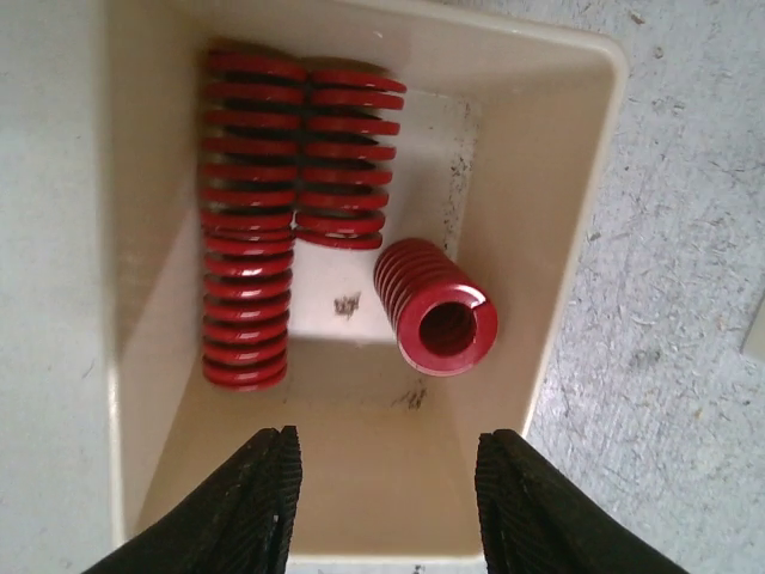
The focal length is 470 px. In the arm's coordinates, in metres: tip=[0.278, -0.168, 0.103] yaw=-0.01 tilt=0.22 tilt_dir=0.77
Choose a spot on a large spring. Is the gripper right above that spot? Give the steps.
Large spring: at (341, 200)
Spot straight below the gripper: (358, 312)
Offset right in the image ~ -0.006 m
Offset up in the image ~ 0.047 m
Image right, in the arm's axes = (cos(yaw), sin(yaw)) = (cos(-0.01), sin(-0.01)) = (1.000, -0.010)
Image up, in the arm's axes = (-sin(yaw), cos(yaw)) = (0.010, 1.000)
Move = offset right * image right + offset up * image up = -0.006 * (1.000, -0.010) + 0.047 * (0.010, 1.000) = (-0.006, 0.047) m
New position = tip + move = (0.278, -0.168) + (-0.006, 0.047) = (0.272, -0.121) m
Length of the move = sqrt((-0.006)**2 + 0.047**2) = 0.047 m
Lined up (within 0.02 m)? 0.047 >= 0.02, so no
